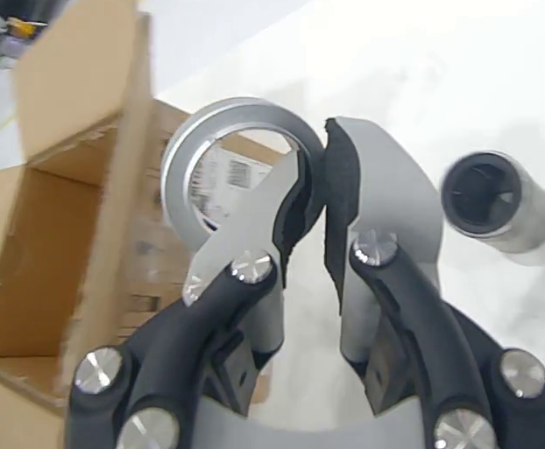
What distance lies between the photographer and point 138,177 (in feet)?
0.939

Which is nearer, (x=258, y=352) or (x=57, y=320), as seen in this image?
(x=258, y=352)

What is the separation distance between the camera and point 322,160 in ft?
0.434

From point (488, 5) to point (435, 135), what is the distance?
0.120 metres

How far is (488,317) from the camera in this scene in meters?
0.274

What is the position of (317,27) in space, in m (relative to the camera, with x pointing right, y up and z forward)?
(0.045, 0.223, 0.450)

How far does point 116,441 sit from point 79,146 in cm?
43.3

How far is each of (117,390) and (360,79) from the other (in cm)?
37.3

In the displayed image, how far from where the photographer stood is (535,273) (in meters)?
0.255

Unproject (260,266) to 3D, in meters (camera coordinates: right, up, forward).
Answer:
(-0.003, -0.009, 0.091)

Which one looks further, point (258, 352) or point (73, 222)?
point (73, 222)

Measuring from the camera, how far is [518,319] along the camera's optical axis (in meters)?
0.260

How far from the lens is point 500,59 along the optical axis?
28.8 centimetres

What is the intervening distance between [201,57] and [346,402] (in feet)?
6.127

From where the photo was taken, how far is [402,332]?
0.075m

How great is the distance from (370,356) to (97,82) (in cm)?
37.4

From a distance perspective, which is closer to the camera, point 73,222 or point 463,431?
point 463,431

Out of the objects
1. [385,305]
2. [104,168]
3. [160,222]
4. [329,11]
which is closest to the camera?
[385,305]

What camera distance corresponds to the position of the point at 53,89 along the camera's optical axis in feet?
1.465

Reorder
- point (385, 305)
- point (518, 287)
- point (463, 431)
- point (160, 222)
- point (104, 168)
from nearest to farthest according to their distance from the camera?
point (463, 431) → point (385, 305) → point (518, 287) → point (160, 222) → point (104, 168)

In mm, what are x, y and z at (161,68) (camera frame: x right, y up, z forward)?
(-612, 818, 2194)

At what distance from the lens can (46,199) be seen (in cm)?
55.3
